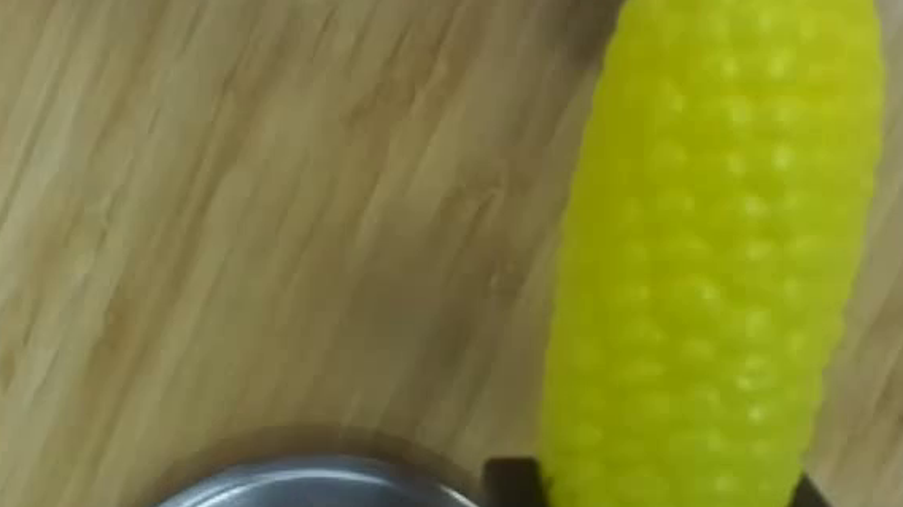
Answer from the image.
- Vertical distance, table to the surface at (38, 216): 0 mm
